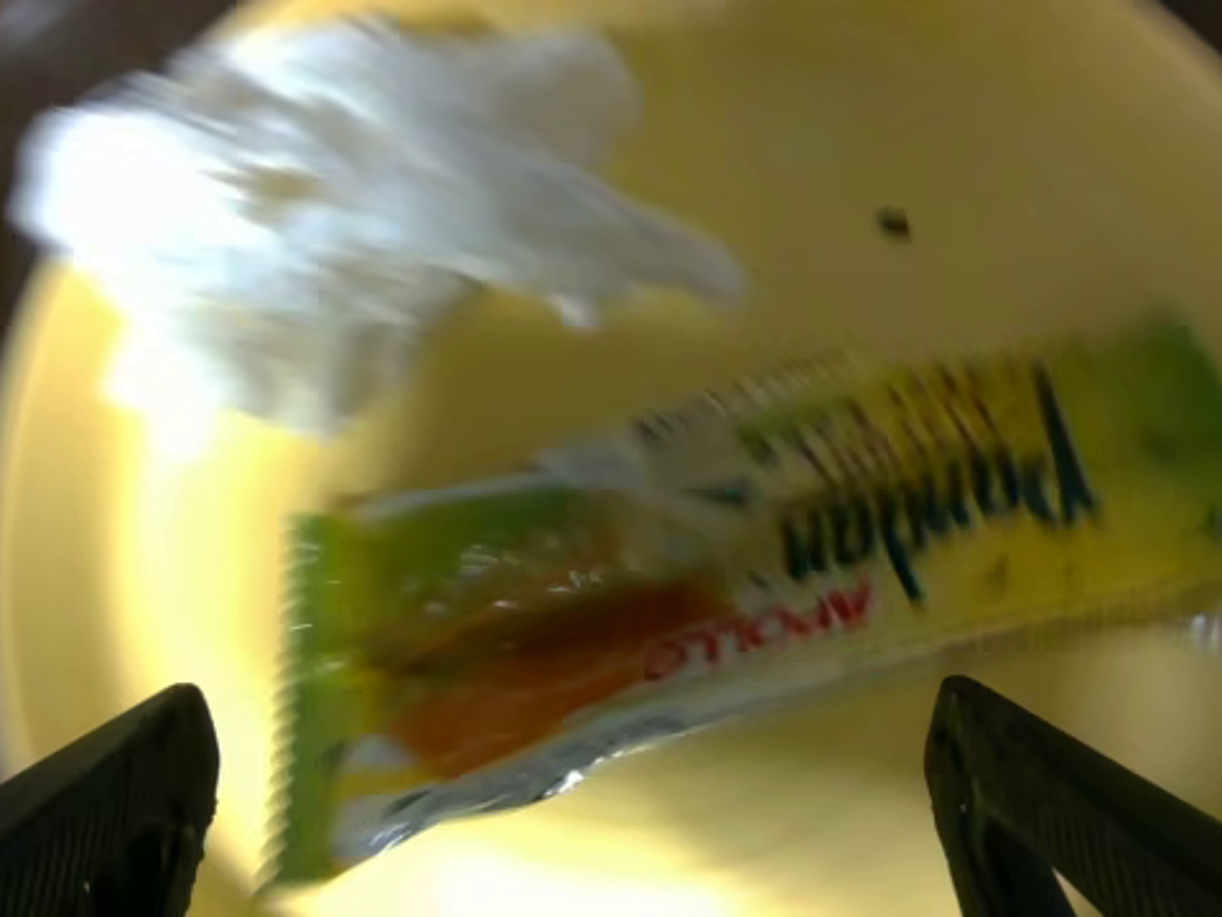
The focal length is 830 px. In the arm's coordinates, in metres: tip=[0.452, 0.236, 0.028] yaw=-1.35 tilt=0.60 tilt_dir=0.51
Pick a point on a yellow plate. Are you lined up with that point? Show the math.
Yellow plate: pixel (1098, 177)
Where the gripper would land, going straight down: (579, 731)
Gap right in the image ≈ 0.072 m
Gap up in the image ≈ 0.075 m
Image right, in the arm's axes = (cos(yaw), sin(yaw)) = (cos(-1.35), sin(-1.35)) = (0.219, -0.976)
Image up, in the arm's axes = (-sin(yaw), cos(yaw)) = (0.976, 0.219)
Move = gap right × image right + gap up × image up = 0.072 × (0.219, -0.976) + 0.075 × (0.976, 0.219) = (0.089, -0.054) m
Goal = tip + move = (0.452, 0.236) + (0.089, -0.054) = (0.541, 0.182) m
Length of the move = √(0.089² + (-0.054)²) = 0.104 m
Lined up (within 0.02 m)? 0.104 ≥ 0.02, so no
